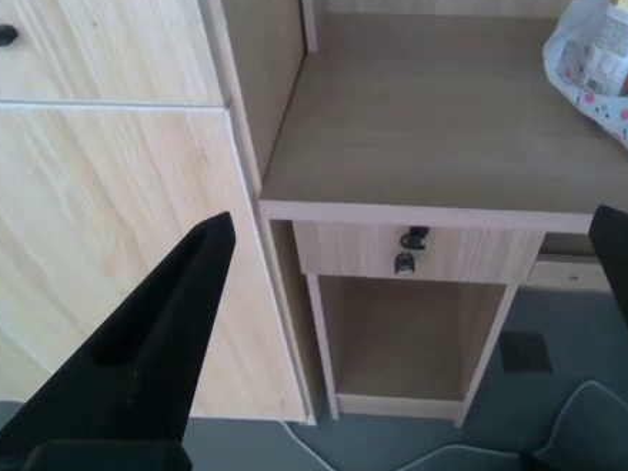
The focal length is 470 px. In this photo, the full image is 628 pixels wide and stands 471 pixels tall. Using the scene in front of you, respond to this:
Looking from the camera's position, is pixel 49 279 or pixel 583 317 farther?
pixel 583 317

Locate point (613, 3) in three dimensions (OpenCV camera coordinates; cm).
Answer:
(35.1, -27.3, 51.8)

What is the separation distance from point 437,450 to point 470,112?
2.361 feet

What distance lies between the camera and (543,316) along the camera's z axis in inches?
44.01

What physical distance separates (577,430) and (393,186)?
2.651ft

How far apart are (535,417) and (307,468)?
19.94 inches

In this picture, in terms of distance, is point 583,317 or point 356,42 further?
point 583,317

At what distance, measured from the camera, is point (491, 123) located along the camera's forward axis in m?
0.574

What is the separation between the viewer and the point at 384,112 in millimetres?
603

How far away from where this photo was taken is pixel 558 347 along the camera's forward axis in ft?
3.491

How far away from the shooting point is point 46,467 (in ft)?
0.226

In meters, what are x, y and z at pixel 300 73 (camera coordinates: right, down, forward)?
(-0.017, -0.228, 0.671)

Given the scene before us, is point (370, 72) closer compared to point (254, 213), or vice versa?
point (254, 213)

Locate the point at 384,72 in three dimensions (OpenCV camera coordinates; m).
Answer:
(0.102, -0.231, 0.663)

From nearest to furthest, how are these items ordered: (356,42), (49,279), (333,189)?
(333,189)
(49,279)
(356,42)

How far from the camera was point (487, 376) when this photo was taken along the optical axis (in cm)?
104.4

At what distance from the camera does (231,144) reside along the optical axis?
462 mm

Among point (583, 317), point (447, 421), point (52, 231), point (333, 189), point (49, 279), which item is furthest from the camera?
point (583, 317)

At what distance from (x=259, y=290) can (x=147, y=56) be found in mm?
322

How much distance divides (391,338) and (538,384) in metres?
0.364

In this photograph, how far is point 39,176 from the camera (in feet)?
1.698

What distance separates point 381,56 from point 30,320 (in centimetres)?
65.1

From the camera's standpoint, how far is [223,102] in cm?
42.9
